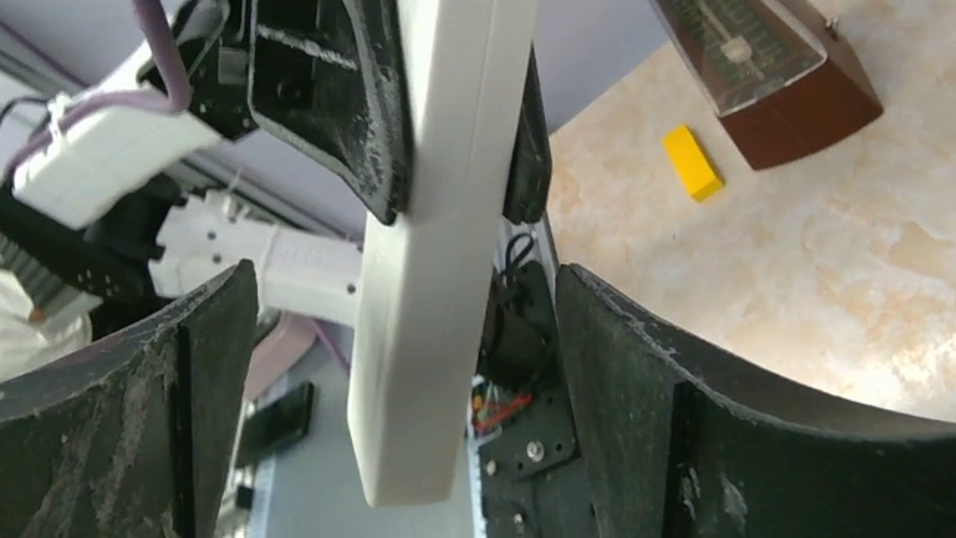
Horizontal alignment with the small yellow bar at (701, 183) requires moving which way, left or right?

Right.

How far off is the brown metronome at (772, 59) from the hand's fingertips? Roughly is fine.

Approximately 38 centimeters.

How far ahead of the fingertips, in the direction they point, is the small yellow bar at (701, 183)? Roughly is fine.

Approximately 25 centimeters.

